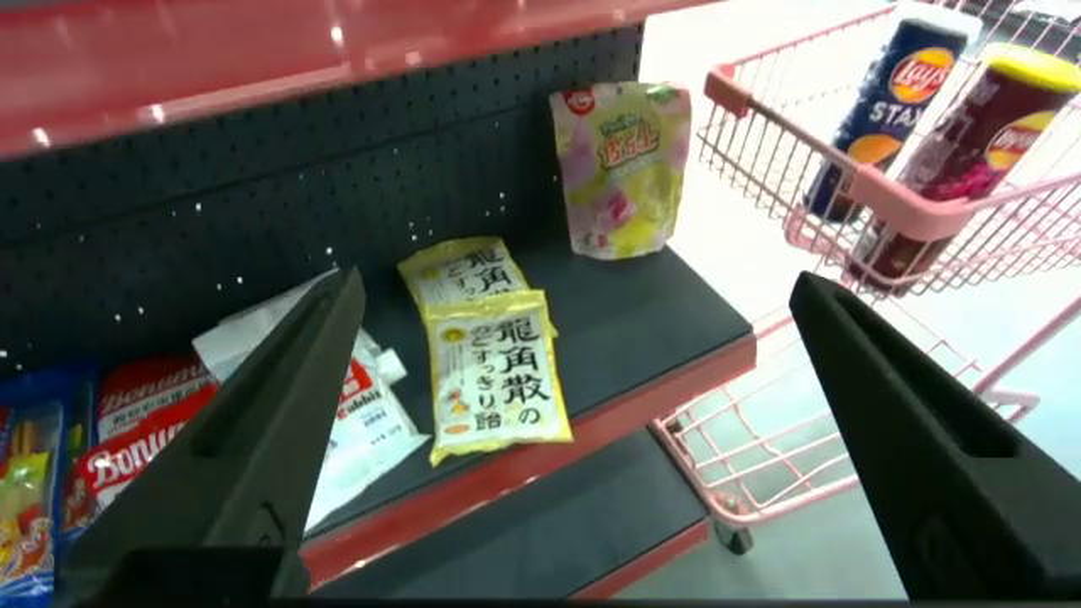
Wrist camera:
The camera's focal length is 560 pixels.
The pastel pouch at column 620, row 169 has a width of 15 cm.
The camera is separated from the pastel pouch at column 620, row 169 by 64 cm.
